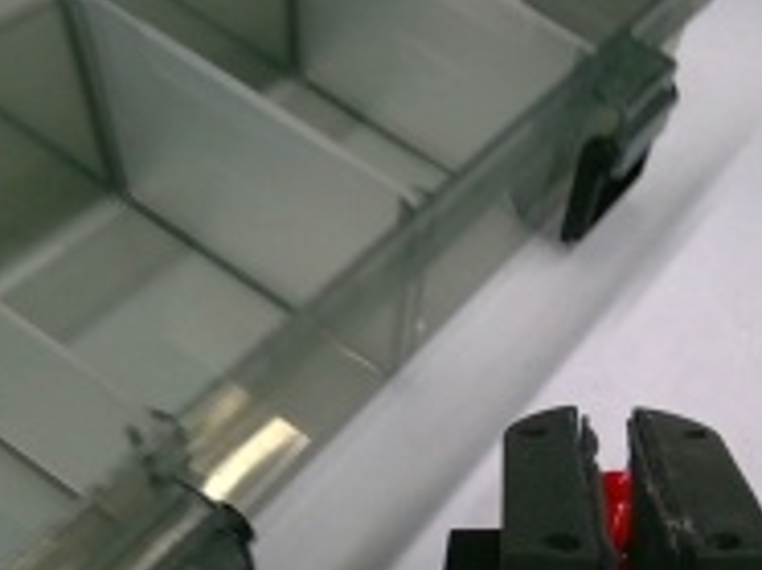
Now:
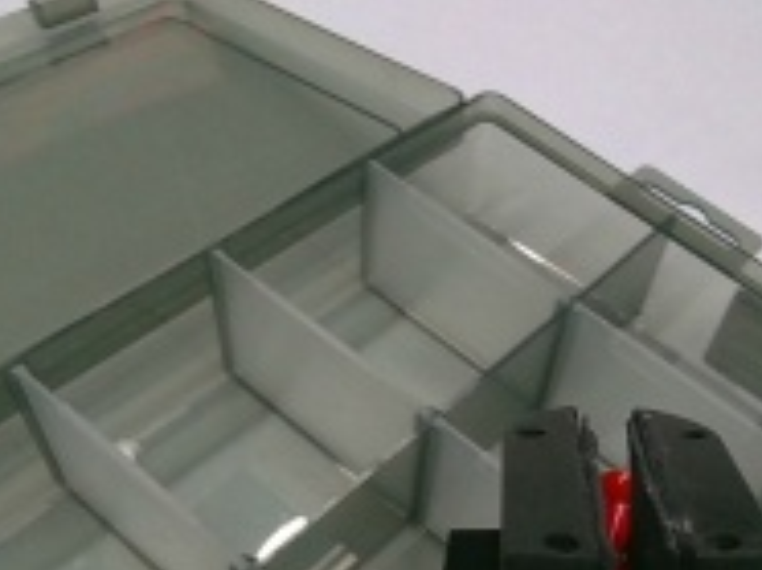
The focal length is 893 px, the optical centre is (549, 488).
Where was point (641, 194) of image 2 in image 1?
out of view
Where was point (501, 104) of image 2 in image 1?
out of view
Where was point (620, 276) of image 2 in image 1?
out of view
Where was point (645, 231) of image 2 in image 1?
out of view
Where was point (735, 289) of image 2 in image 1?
out of view
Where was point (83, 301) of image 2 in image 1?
out of view
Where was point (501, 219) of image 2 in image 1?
out of view
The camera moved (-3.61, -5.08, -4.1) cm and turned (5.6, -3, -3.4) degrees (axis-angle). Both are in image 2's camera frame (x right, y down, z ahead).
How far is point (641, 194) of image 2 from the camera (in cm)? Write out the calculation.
Same point in image 1: out of view, so can't triangulate
Depth by eye ~ 23.5 cm
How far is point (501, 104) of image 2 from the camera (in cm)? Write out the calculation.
Same point in image 1: out of view, so can't triangulate
Depth by eye ~ 24.5 cm
